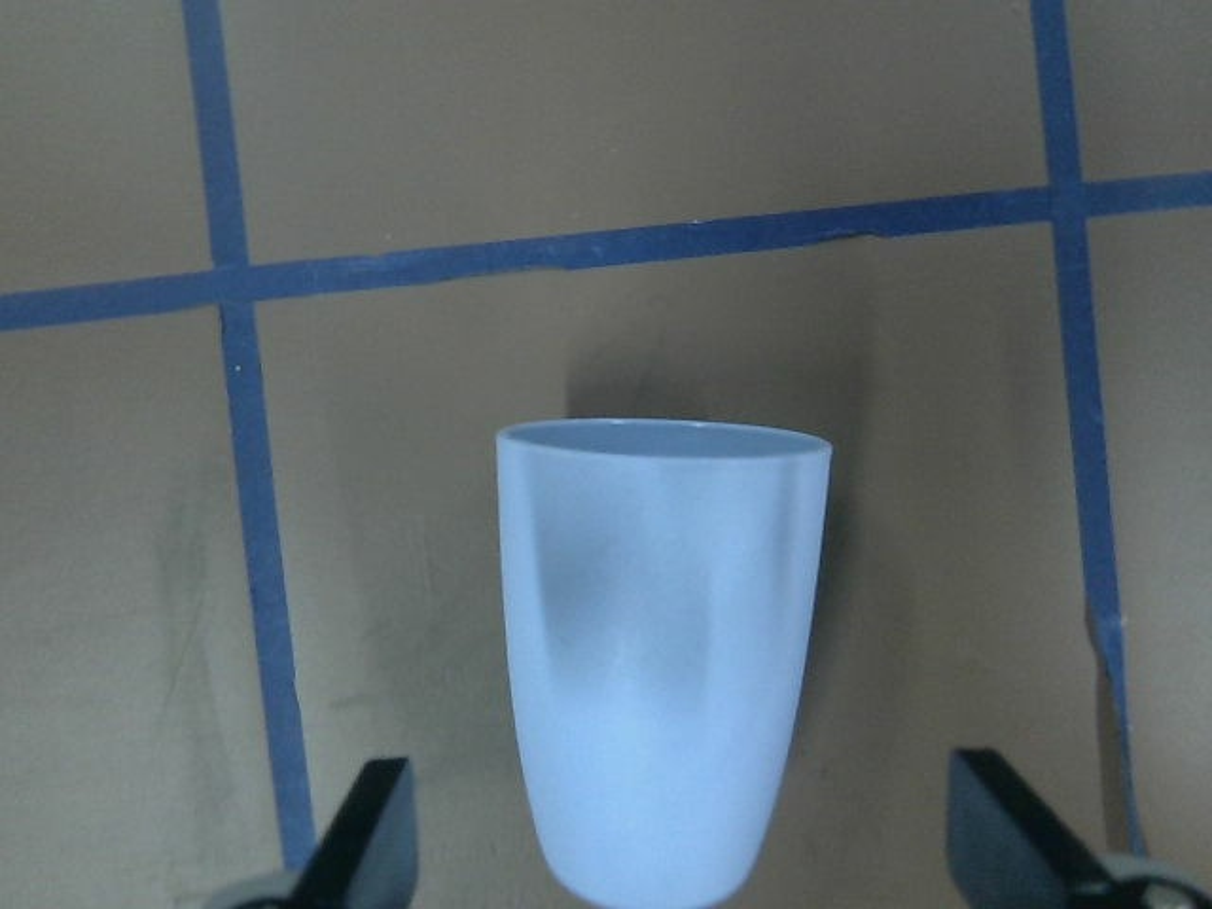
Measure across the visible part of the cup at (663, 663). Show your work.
True size ≈ 6.9 cm
Endpoints: (508, 663), (805, 663)
Size in the image = 805 - 508 = 297 px
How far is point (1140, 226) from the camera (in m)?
0.25
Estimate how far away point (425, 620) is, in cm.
24.9
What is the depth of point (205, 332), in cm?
24.4
